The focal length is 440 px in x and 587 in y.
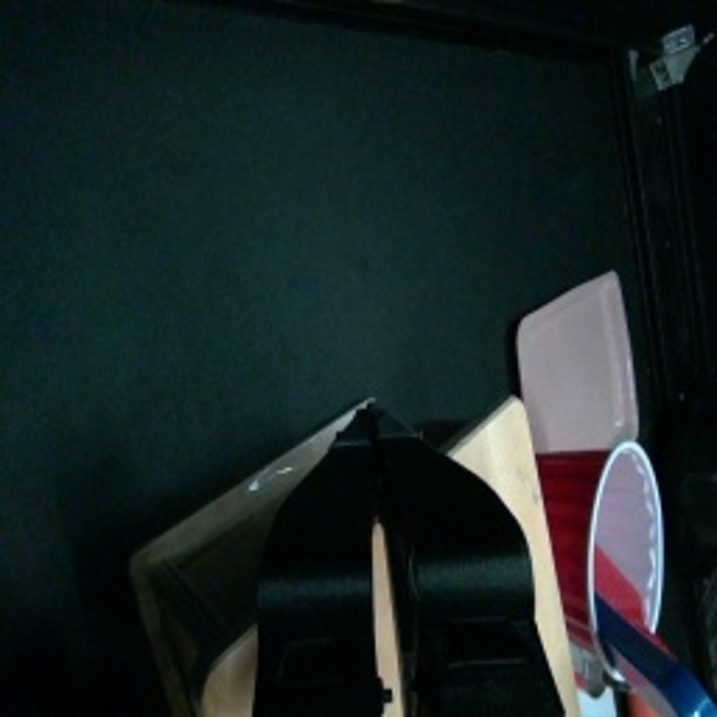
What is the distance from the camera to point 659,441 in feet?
1.367

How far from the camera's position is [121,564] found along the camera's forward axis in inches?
5.52

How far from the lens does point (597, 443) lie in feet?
1.114

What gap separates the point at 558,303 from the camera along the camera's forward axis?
0.305 m

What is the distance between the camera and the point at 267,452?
17.3 cm

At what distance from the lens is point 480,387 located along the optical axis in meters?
0.252

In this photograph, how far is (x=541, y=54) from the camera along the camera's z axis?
0.308m

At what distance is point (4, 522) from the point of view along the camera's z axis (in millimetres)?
123

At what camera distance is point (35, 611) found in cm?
12.6
